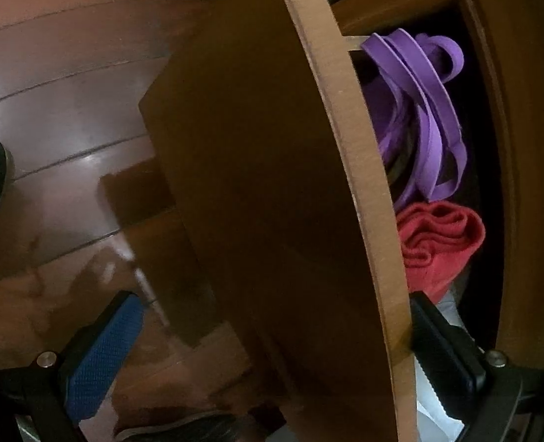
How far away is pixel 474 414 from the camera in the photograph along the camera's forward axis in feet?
0.165

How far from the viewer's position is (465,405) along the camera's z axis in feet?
0.187

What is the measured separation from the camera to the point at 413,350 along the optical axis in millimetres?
87

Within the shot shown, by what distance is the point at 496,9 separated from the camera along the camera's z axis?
0.122 metres

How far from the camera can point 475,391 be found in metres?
0.055

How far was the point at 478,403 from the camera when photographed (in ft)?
0.172

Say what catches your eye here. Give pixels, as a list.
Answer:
- red garment (435, 240)
- wood floor (24, 42)

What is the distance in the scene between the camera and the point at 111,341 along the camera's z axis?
0.265 ft

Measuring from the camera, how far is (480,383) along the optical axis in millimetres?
56
